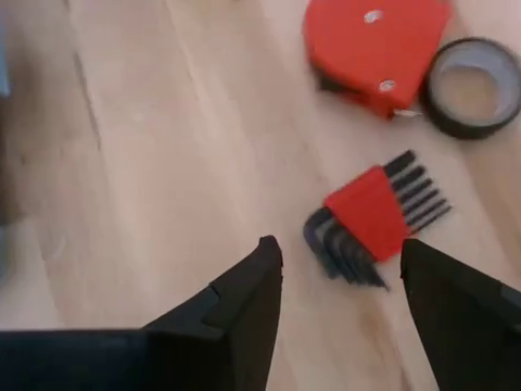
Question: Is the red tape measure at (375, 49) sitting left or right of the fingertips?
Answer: Right, as far as I can tell.

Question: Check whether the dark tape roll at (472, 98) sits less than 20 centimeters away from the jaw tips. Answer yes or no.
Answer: Yes

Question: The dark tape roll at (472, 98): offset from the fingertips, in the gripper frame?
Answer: Go 6.3 centimeters right, 4.1 centimeters up and 7.0 centimeters forward.

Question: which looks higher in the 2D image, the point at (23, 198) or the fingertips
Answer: The point at (23, 198) is higher in the 2D image.

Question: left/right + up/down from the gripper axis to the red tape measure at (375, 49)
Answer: It's 1.5 centimeters right and 6.1 centimeters up.

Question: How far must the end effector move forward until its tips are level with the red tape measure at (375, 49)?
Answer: It's 6.2 centimeters.

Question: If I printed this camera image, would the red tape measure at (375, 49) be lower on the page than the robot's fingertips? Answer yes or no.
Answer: No.

